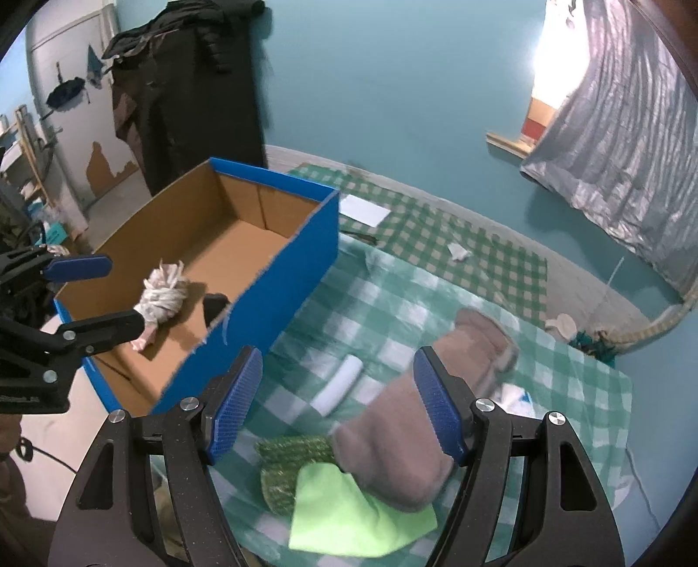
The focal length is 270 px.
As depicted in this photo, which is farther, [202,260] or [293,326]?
[202,260]

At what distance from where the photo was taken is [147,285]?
0.28 meters

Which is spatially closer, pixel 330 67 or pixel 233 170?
pixel 233 170

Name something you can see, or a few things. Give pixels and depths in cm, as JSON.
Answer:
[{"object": "light green cloth", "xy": [354, 510], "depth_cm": 17.1}, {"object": "grey-brown sock", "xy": [419, 415], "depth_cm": 20.1}, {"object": "green glittery sponge", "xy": [288, 462], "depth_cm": 20.2}, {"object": "small white roll", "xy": [338, 386], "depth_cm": 25.1}, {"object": "white knotted rag", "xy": [164, 292], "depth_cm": 28.0}, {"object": "white paper", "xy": [364, 210], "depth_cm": 97.3}]

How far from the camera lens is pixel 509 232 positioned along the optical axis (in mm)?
847

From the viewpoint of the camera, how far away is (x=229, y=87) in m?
0.86

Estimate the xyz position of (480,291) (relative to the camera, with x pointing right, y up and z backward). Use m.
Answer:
(0.445, -0.027, -0.755)

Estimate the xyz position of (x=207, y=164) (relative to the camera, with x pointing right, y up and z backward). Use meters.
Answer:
(-0.196, 0.177, -0.344)

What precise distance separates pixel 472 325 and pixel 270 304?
7.78 inches

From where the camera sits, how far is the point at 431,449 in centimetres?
18.8

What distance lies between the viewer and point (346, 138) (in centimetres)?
98.7

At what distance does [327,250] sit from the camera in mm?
323

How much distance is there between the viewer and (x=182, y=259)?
0.36 m

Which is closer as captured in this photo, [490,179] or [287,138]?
[490,179]

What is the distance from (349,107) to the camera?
2.872 feet

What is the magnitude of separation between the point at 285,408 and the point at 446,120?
90.8 centimetres

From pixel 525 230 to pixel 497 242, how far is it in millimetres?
123

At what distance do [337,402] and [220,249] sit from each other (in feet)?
0.91
